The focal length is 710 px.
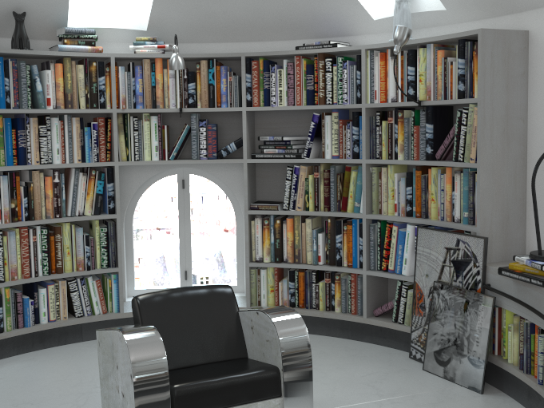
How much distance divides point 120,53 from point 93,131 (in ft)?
2.33

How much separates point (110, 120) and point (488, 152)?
266cm

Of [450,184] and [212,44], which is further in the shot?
[212,44]

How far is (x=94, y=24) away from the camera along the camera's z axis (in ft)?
16.9

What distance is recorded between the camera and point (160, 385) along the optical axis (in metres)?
2.91

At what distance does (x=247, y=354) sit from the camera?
138 inches

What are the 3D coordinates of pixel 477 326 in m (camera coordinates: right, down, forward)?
(1.17, 0.70, 4.05)

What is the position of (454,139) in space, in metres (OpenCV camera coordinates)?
(1.12, -0.39, 4.30)

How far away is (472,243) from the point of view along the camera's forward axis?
163 inches

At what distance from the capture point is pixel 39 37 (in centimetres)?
509

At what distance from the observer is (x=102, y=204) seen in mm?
5392

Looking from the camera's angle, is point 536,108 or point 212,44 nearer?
point 536,108

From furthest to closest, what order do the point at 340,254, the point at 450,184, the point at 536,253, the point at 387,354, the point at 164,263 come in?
the point at 164,263 > the point at 340,254 > the point at 387,354 > the point at 450,184 > the point at 536,253

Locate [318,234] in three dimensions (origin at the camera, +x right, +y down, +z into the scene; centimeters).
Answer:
(33, 22, 511)

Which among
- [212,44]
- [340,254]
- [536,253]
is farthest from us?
[212,44]

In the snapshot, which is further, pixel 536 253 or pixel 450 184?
pixel 450 184

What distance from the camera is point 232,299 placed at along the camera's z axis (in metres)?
3.60

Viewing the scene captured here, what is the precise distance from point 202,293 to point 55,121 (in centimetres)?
206

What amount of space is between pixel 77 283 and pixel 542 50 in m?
3.46

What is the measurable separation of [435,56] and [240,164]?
5.98ft

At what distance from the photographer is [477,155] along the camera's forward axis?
4105 millimetres

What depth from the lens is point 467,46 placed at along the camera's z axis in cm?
415

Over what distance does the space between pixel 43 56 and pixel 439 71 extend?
2.68 m
